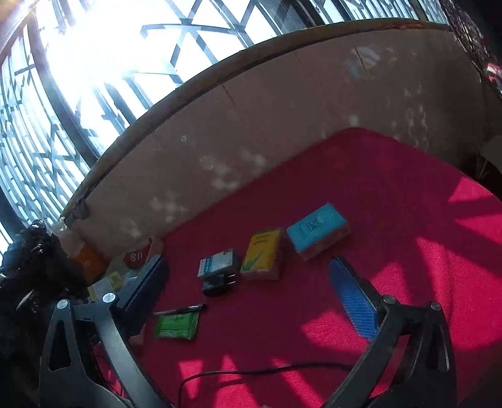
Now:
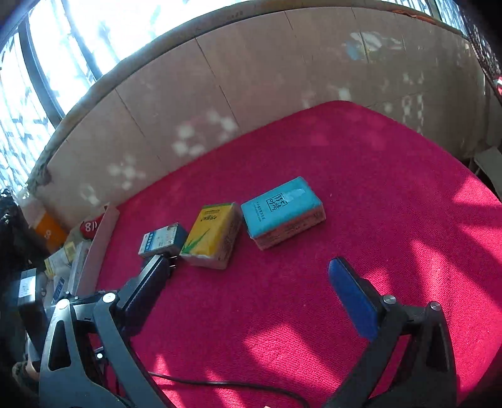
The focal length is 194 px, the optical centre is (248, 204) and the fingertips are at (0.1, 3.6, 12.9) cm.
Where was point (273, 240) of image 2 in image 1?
[314, 252]
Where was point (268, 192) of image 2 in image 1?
[306, 217]
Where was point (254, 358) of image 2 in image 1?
[308, 340]
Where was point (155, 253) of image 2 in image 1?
[214, 273]
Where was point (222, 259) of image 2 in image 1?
[276, 272]
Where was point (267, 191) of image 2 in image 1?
[305, 216]
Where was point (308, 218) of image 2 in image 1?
[338, 233]
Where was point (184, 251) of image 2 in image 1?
[245, 269]
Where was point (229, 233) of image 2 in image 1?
[278, 251]
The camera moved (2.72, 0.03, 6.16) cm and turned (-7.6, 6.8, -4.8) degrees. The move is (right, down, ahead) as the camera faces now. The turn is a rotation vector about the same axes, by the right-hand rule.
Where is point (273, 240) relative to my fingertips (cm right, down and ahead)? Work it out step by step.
In image 1: (314, 252)
Lens distortion: too large to triangulate
Depth ≈ 18.3 cm
Right of the camera = (x - centre x) · depth / focal length = (273 - 248) · 18.3 / 194 = 2.4 cm
Down from the camera = (y - centre y) · depth / focal length = (240 - 204) · 18.3 / 194 = 3.4 cm
Offset = (right, down, depth) - fingertips = (2.4, 3.4, 18.3) - (0.1, 3.6, 12.9) = (2.3, -0.2, 5.4) cm
Is that point where the fingertips would close? no
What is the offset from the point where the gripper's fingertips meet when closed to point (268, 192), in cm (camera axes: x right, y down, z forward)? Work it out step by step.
In image 1: (306, 217)
Lens distortion: too large to triangulate
Depth ≈ 20.5 cm
Right of the camera = (x - centre x) · depth / focal length = (268 - 248) · 20.5 / 194 = 2.1 cm
Down from the camera = (y - centre y) · depth / focal length = (192 - 204) · 20.5 / 194 = -1.3 cm
Offset = (right, down, depth) - fingertips = (2.1, -1.3, 20.5) - (0.1, 3.6, 12.9) = (2.0, -4.9, 7.6) cm
Is that point where the fingertips would close? no
